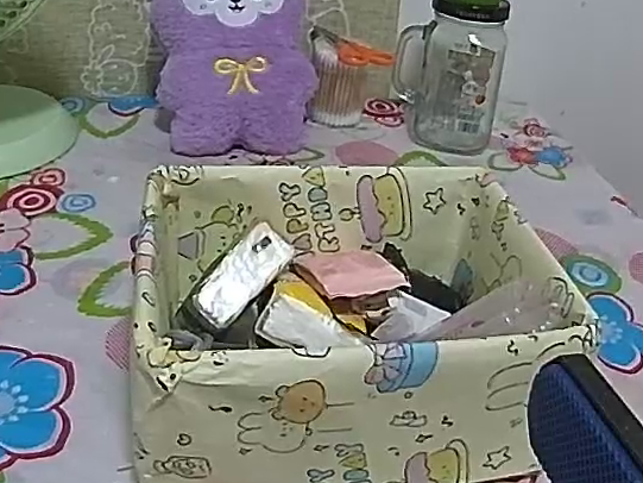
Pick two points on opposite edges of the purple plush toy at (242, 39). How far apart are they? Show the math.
Actual size ≈ 12.9 cm
Endpoints: (160, 47), (306, 33)
Size in pixels = √((306 − 160)² + (47 − 33)²) = 147 px
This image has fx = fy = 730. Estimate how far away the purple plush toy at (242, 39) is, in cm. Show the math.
Distance = focal length × actual size ÷ size in pixels = 730 × 12.9 ÷ 147 = 64.1 cm
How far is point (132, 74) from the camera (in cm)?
74.8
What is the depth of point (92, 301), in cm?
44.1
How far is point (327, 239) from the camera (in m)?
0.409
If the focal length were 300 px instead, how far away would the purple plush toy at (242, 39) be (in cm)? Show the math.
Distance = focal length × actual size ÷ size in pixels = 300 × 12.9 ÷ 147 = 26.3 cm
